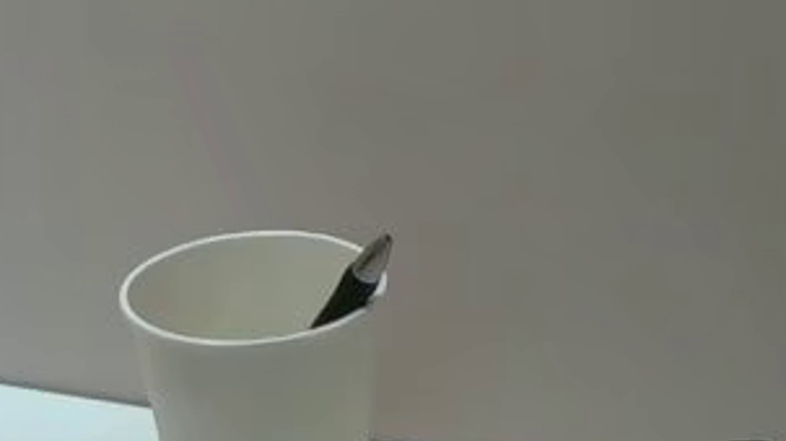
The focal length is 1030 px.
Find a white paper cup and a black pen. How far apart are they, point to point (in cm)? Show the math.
White paper cup: pixel (250, 387), depth ≈ 31.5 cm
Black pen: pixel (364, 271), depth ≈ 32.7 cm
Offset in the image plane ≈ 4.9 cm
Depth offset = 32.7 − 31.5 = 1.2 cm
Straight-line distance = √(offset in the image plane² + depth offset²) = √(4.9² + 1.2²) = 5.0 cm
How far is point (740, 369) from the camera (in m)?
0.40
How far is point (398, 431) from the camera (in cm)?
45.1
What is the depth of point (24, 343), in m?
0.49
